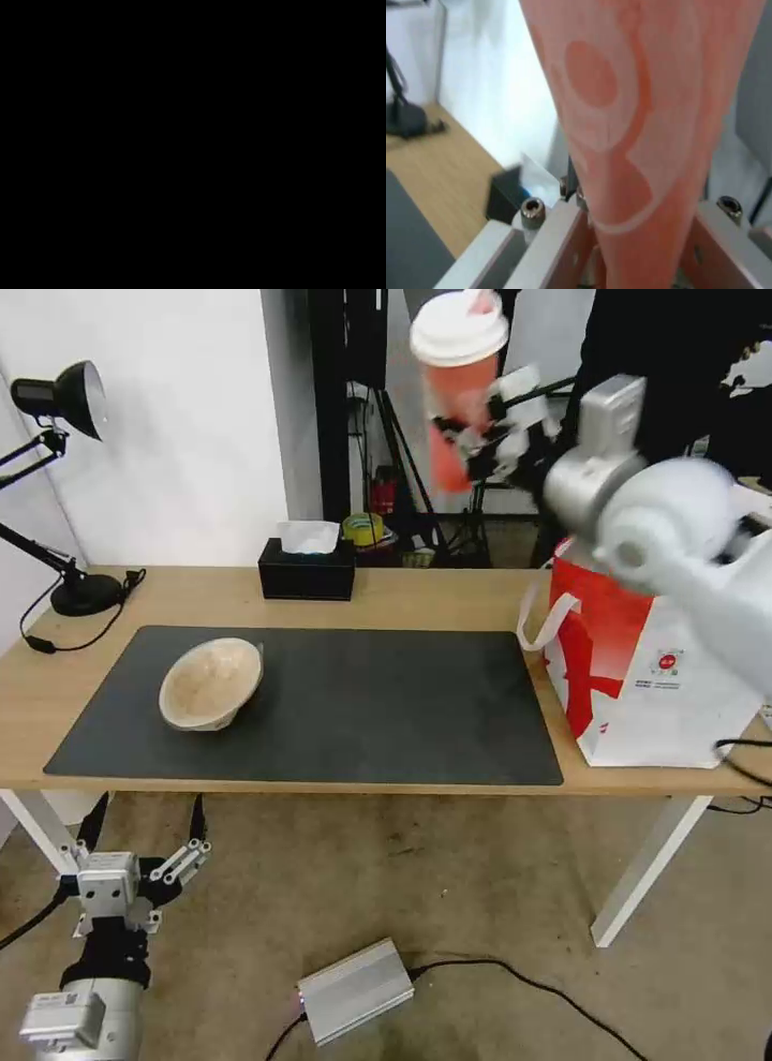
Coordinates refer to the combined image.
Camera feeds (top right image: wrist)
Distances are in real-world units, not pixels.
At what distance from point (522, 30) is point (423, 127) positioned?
0.383m

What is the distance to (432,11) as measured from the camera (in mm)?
917

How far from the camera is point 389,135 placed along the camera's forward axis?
0.797 m

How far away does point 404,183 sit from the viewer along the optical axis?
0.698m

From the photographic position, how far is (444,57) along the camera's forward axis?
3.175 ft

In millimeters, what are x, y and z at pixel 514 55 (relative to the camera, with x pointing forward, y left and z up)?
(782, 186, 193)

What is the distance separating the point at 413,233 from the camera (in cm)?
61.1

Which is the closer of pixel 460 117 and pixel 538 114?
pixel 538 114

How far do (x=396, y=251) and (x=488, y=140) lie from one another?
14.82 inches

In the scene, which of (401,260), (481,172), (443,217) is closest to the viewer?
(401,260)

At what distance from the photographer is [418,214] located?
0.647m

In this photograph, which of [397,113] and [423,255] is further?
[397,113]

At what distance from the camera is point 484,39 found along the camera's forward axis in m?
0.842

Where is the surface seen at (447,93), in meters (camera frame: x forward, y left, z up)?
(0.986, 0.471, 0.138)

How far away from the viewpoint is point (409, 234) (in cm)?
60.4

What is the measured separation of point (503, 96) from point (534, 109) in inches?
4.90

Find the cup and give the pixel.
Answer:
(631, 94)

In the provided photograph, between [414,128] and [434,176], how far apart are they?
15.8cm
